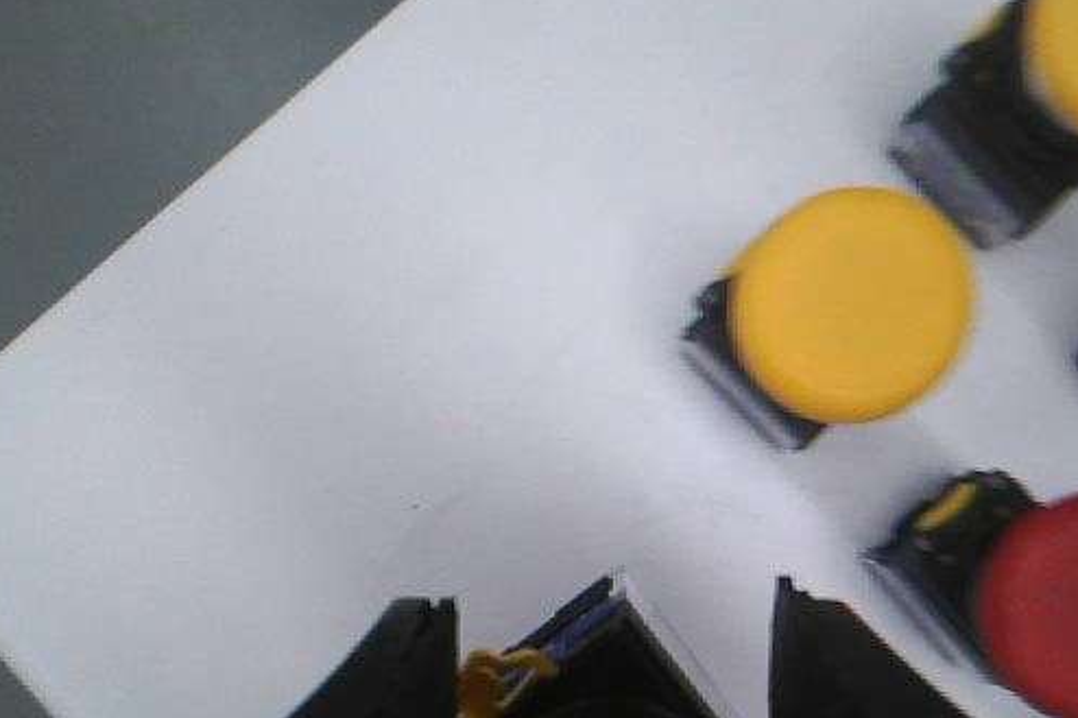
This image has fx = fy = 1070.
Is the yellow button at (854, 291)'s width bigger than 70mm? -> No
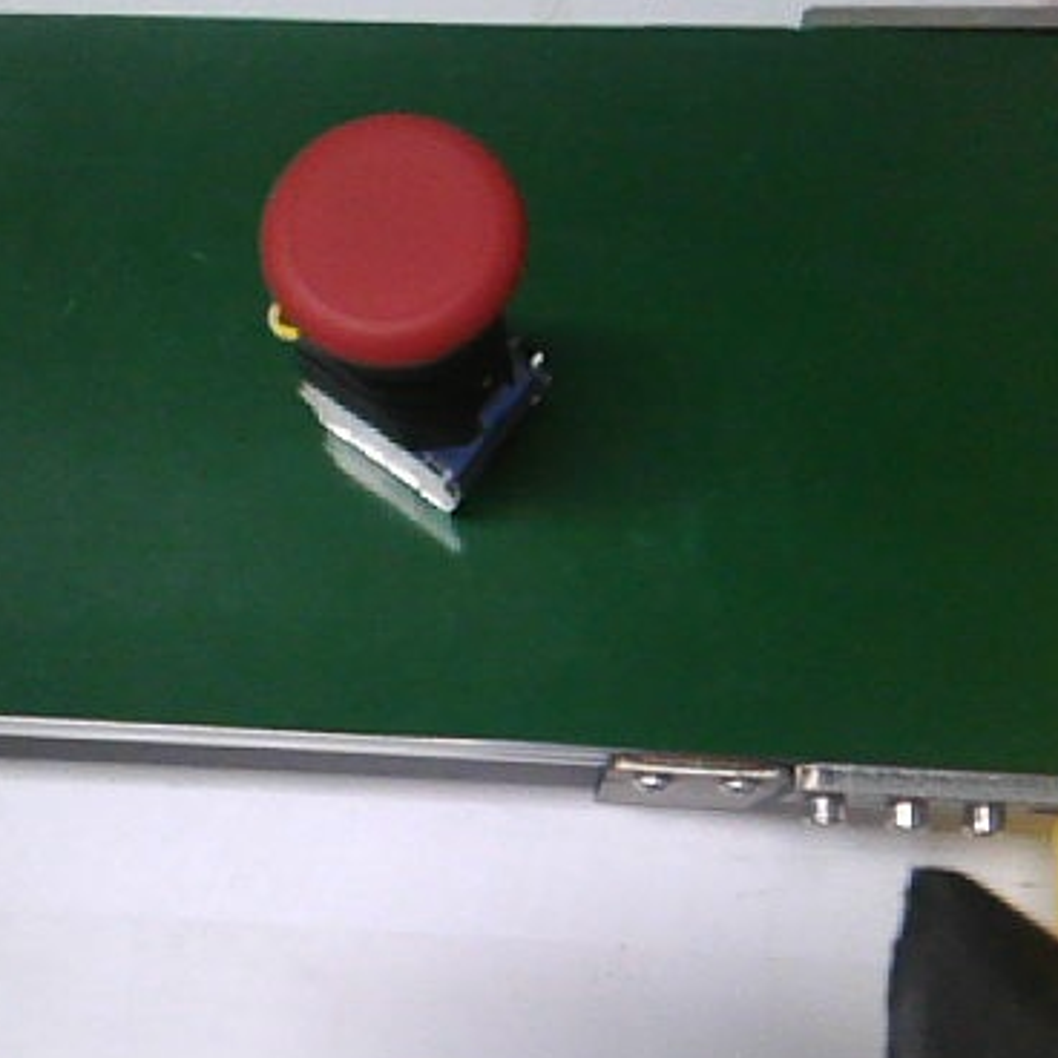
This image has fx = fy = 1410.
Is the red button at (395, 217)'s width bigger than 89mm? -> No
